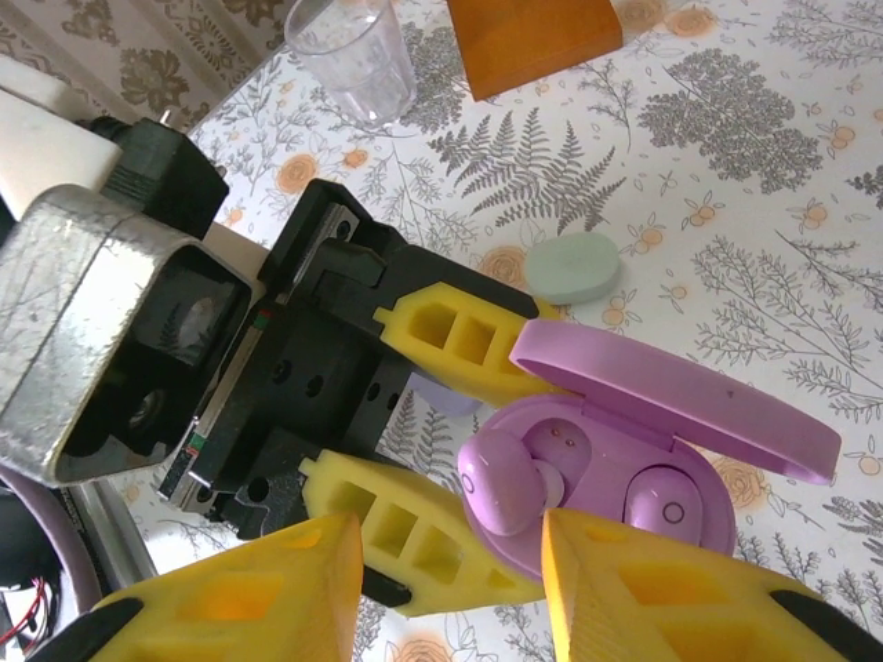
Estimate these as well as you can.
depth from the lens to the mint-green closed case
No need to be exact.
Approximately 33 centimetres

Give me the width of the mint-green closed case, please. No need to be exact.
Approximately 6 centimetres

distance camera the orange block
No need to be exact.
Approximately 43 centimetres

